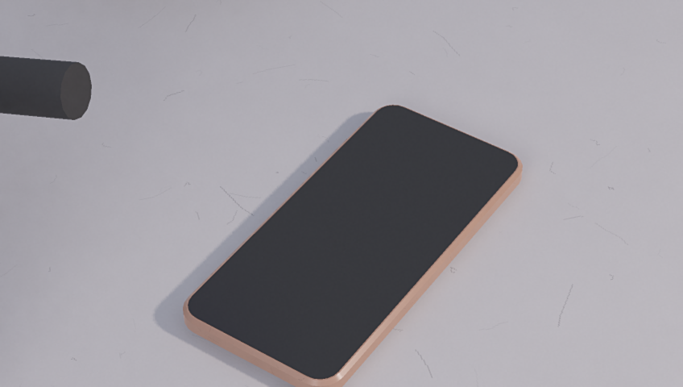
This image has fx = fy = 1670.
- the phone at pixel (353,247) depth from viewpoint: 0.649 metres
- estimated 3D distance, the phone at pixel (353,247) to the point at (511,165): 0.079 metres
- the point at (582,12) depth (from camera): 0.767 metres
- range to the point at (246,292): 0.633 metres
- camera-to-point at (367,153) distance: 0.688 metres
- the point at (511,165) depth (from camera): 0.681 metres
